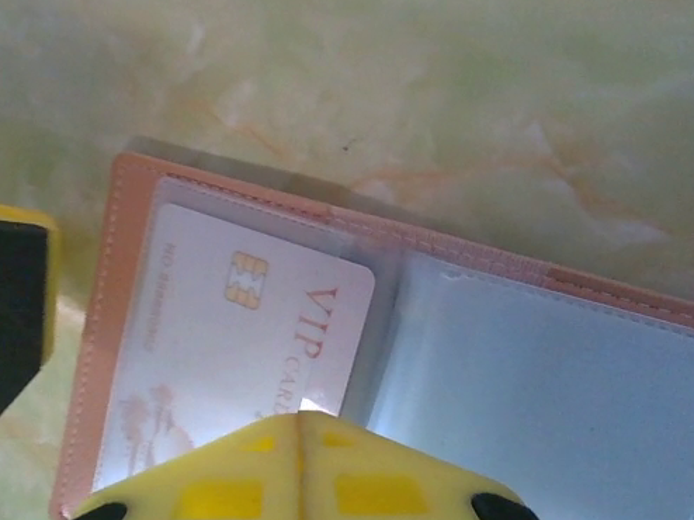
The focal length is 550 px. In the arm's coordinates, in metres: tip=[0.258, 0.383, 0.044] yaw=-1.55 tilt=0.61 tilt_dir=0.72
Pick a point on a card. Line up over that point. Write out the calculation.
Card: at (242, 336)
Going straight down, the gripper lands at: (344, 398)
Error right in the picture ≈ -0.026 m
Error up in the picture ≈ 0.012 m
Picture right, in the arm's axes = (cos(yaw), sin(yaw)) = (cos(-1.55), sin(-1.55)) = (0.021, -1.000)
Picture up, in the arm's axes = (-sin(yaw), cos(yaw)) = (1.000, 0.021)
Move = error right × picture right + error up × picture up = -0.026 × (0.021, -1.000) + 0.012 × (1.000, 0.021) = (0.011, 0.026) m
Goal = tip + move = (0.258, 0.383) + (0.011, 0.026) = (0.269, 0.409) m
Distance to move = √(0.011² + 0.026²) = 0.028 m
Lined up before the move (within 0.02 m)? 0.028 ≥ 0.02, so no
